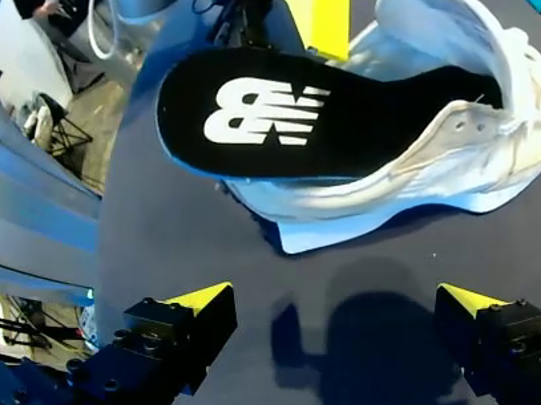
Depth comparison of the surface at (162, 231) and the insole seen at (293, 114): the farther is the surface at (162, 231).
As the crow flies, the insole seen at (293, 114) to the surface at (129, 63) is 175.3 centimeters.
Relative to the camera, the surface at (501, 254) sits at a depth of 15.3 centimeters.
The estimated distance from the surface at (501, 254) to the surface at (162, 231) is 30.0 centimeters.
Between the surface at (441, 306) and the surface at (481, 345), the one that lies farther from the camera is the surface at (441, 306).
